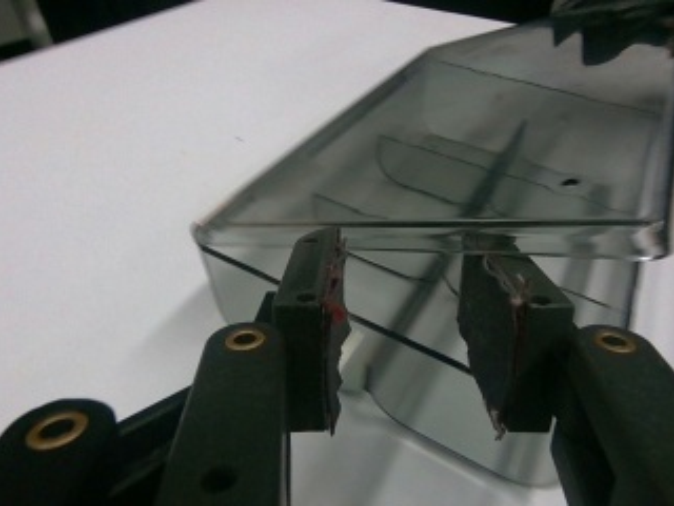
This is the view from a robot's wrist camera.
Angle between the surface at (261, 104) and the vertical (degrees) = 90 degrees
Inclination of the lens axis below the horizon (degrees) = 44 degrees
